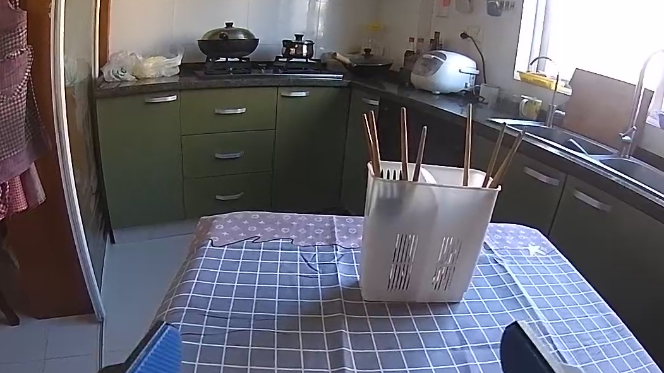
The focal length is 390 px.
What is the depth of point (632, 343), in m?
0.40
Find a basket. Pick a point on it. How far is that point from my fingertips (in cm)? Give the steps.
Where the fingertips would meet: pixel (339, 319), depth ≈ 13.1 cm
Basket: pixel (422, 242), depth ≈ 43.0 cm
Forward = object depth − fingertip depth = 43.0 − 13.1 = 29.9 cm
Right of the fingertips ≈ 9.3 cm
Down from the fingertips ≈ -0.9 cm
Distance = √(forward² + right² + down²) = √(29.9² + 9.3² + (-0.9)²) = 31.3 cm
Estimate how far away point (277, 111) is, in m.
1.87
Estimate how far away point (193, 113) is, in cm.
168.7
